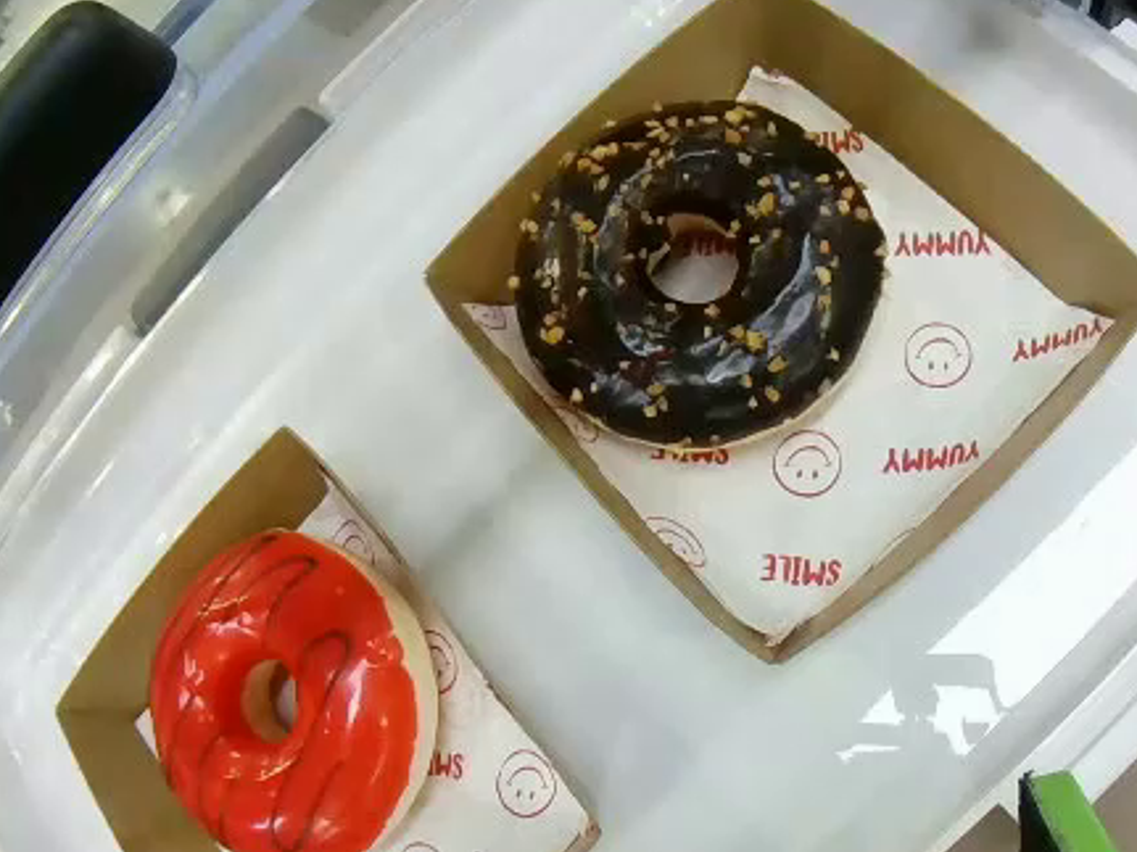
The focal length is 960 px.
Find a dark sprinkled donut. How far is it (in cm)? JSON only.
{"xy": [671, 373], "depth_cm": 22.3}
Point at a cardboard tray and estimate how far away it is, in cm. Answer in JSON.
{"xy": [758, 25], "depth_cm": 25.2}
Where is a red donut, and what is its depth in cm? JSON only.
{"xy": [302, 800], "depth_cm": 23.0}
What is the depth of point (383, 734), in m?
0.230
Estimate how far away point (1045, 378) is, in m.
0.230
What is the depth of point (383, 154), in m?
0.287
